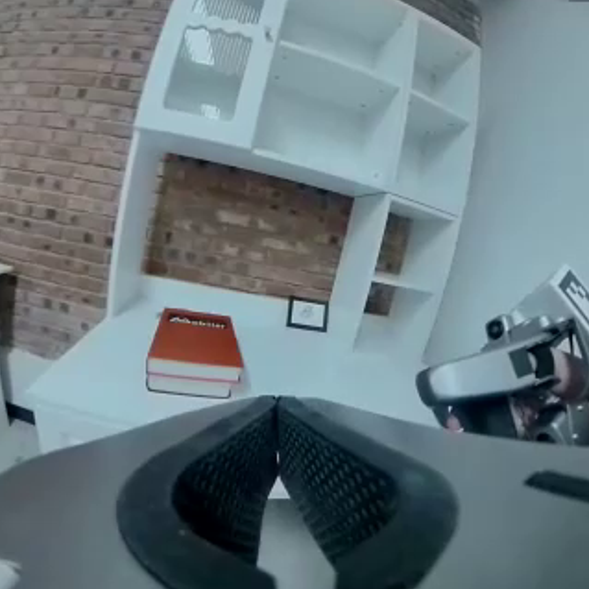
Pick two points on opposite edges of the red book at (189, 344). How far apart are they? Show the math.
Actual size ≈ 16.4 cm
Opposite edges: (152, 340), (238, 350)
Apparent size = √((238 − 152)² + (350 − 340)²) = 87 px
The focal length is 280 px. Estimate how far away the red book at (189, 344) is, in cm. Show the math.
Distance = focal length × actual size / apparent size = 280 × 16.4 / 87 = 52.8 cm
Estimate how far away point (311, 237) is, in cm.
104.3
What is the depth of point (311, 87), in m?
0.834
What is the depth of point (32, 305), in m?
0.932
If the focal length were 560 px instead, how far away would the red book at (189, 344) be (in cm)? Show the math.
Distance = focal length × actual size / apparent size = 560 × 16.4 / 87 = 105.6 cm
